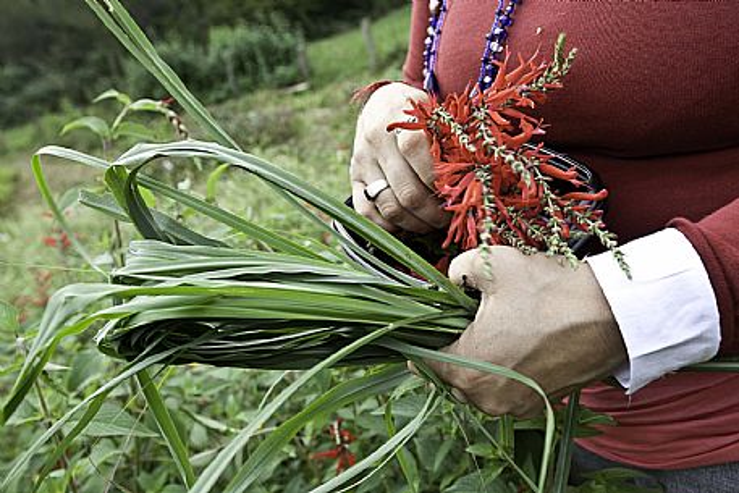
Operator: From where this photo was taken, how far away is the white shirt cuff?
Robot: The camera is 78.7 cm from the white shirt cuff.
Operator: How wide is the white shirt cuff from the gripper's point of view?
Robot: Roughly 8.0 cm.
